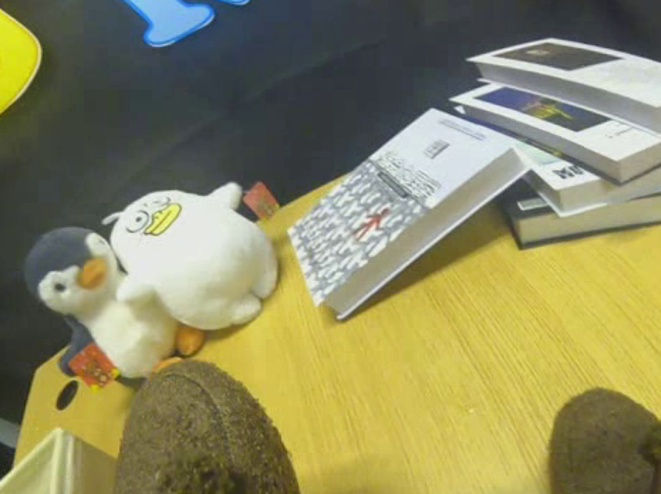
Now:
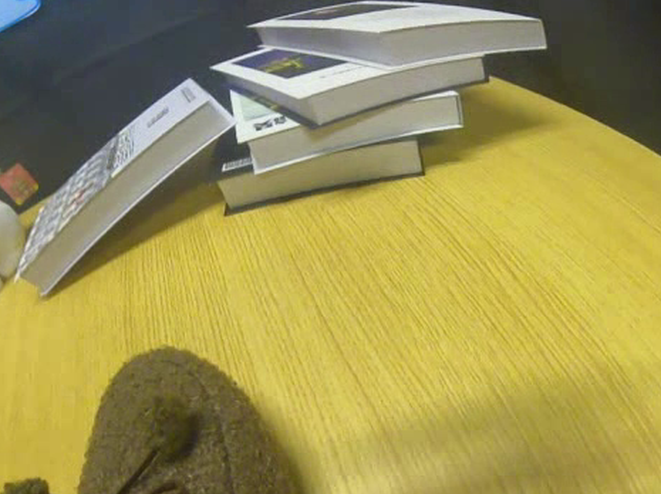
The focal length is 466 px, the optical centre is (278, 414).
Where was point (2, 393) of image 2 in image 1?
[325, 416]
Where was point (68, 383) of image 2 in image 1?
[422, 406]
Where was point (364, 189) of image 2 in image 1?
[633, 233]
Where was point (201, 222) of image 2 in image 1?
[497, 254]
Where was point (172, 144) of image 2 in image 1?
[481, 180]
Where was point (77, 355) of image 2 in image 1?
[421, 378]
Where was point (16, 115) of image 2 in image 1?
[212, 133]
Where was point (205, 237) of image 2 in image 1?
[512, 270]
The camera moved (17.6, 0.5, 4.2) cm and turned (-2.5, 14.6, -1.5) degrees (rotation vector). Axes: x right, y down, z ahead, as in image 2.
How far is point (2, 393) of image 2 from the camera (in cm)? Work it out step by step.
Same point in image 1: (325, 416)
Lens distortion: too large to triangulate
Depth by eye ≈ 35.0 cm
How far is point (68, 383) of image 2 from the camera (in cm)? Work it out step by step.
Same point in image 1: (422, 406)
Lens distortion: too large to triangulate
Depth by eye ≈ 32.3 cm
